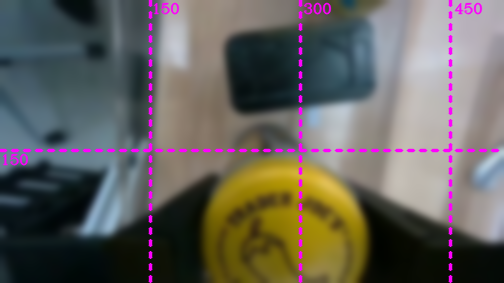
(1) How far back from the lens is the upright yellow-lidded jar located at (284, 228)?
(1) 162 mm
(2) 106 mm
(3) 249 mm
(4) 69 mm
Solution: 4
